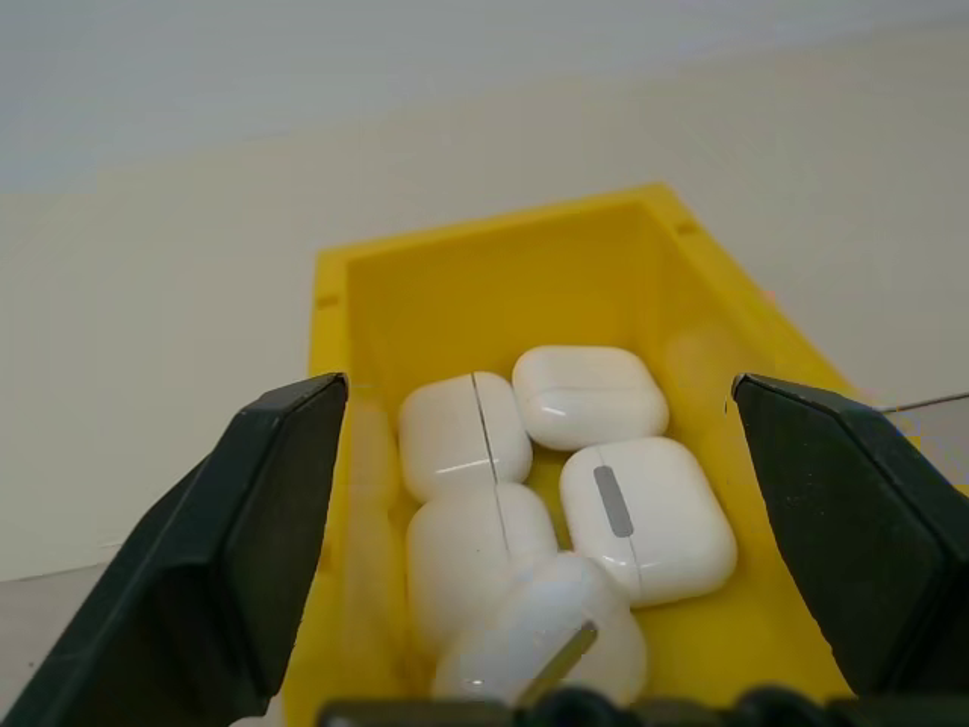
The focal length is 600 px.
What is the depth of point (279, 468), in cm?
7.0
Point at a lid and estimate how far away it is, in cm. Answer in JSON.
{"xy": [217, 617], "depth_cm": 6.1}
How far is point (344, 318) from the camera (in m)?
0.16
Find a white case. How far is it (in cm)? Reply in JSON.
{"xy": [644, 515], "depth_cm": 15.8}
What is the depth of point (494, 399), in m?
0.20
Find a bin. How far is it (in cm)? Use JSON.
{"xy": [621, 268], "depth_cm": 19.2}
